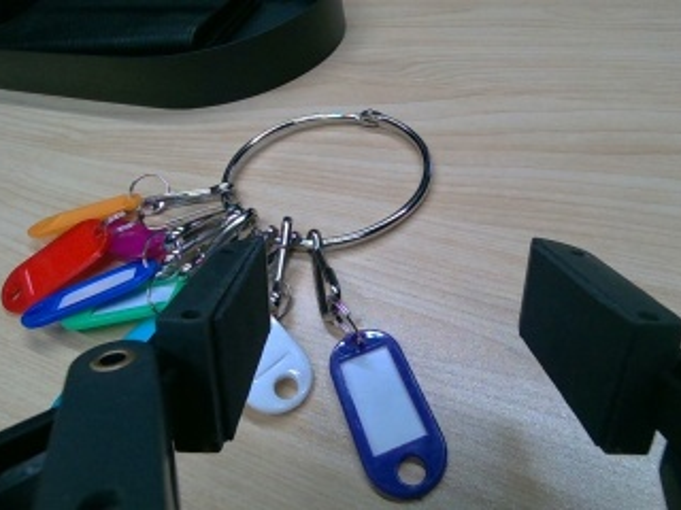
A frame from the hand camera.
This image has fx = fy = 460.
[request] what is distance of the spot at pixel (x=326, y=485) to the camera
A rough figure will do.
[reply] Its depth is about 115 mm.
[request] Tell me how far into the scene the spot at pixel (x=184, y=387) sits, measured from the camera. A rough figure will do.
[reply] Approximately 71 mm.
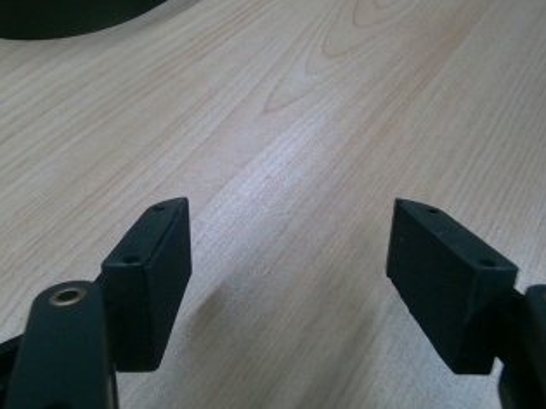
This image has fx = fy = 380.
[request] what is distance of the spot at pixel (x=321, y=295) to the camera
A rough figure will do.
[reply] Its depth is about 119 mm.
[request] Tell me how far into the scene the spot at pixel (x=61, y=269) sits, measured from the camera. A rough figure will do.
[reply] Approximately 119 mm.
